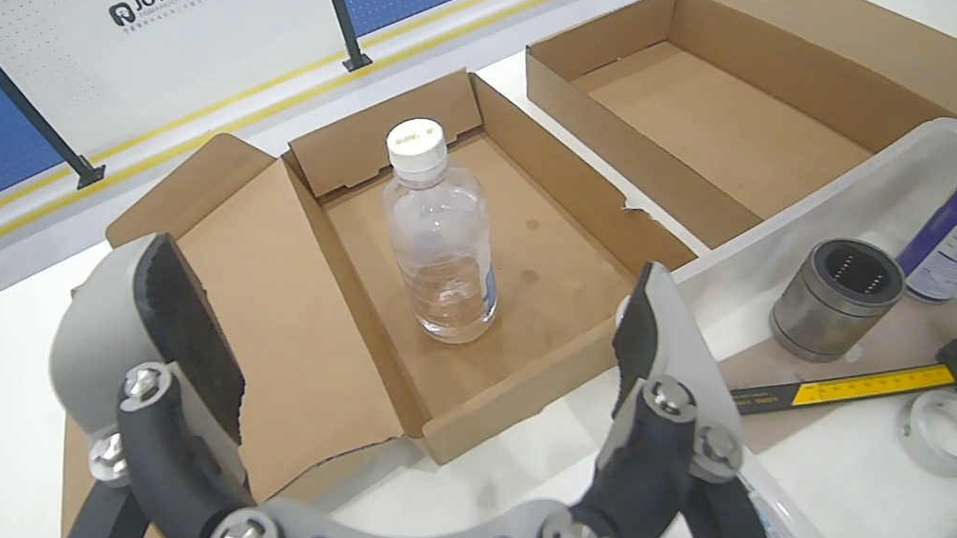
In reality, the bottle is 61 millimeters wide.
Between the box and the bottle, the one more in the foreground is the bottle.
